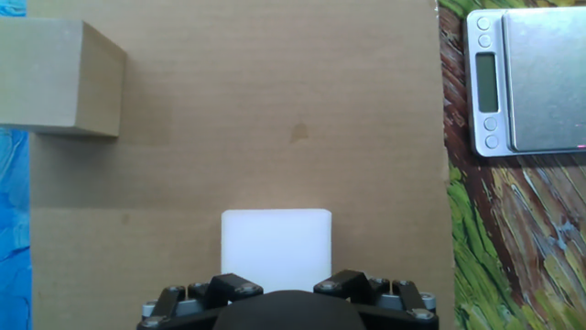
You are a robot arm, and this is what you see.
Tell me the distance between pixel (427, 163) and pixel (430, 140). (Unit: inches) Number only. 0.7
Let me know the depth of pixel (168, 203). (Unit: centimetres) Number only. 28.2
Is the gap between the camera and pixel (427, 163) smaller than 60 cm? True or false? True.
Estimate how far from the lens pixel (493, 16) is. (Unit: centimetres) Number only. 29.6
